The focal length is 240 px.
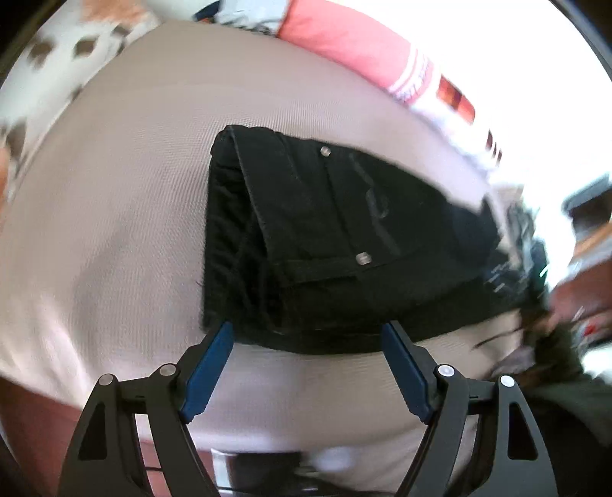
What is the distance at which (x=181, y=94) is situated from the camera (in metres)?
0.214

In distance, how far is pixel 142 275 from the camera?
162 millimetres

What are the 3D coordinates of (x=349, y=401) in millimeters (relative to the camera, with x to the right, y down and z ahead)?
(44, 148, 210)

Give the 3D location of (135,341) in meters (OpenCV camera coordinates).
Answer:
(-0.138, 0.066, 0.145)

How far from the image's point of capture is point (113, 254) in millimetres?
152

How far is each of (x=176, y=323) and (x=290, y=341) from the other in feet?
0.317

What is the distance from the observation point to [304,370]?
0.201 m

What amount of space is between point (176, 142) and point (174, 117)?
1.69 inches

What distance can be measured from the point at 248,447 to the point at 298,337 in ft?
0.386

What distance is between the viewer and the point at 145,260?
0.165m

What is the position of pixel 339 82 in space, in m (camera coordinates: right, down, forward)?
(0.068, -0.358, 0.372)

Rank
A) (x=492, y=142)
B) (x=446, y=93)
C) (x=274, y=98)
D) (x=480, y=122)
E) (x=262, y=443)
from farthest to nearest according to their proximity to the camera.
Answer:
(x=492, y=142) → (x=480, y=122) → (x=446, y=93) → (x=274, y=98) → (x=262, y=443)

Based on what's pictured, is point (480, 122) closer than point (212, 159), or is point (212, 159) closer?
point (212, 159)

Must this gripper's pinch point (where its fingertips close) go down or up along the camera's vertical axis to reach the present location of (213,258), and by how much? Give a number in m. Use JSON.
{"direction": "up", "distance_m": 0.036}

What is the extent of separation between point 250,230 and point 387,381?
22.2 centimetres

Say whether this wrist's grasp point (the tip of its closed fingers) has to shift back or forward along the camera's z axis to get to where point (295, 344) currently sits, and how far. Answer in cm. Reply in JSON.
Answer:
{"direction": "forward", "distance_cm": 6.4}

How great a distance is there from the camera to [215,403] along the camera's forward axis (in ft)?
0.517

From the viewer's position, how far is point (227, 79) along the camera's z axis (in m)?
0.252

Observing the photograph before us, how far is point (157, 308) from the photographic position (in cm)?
16.1

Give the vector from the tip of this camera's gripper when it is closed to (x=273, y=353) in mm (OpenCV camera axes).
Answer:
(-28, 48, 63)

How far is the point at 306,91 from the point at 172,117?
0.219 meters

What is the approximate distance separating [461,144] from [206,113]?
2.299 ft

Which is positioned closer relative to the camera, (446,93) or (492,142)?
(446,93)

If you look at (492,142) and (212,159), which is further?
(492,142)

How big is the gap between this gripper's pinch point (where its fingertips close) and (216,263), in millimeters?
92

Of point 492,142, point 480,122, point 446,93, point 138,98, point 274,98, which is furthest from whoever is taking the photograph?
point 492,142

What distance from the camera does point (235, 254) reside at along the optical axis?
0.183 meters
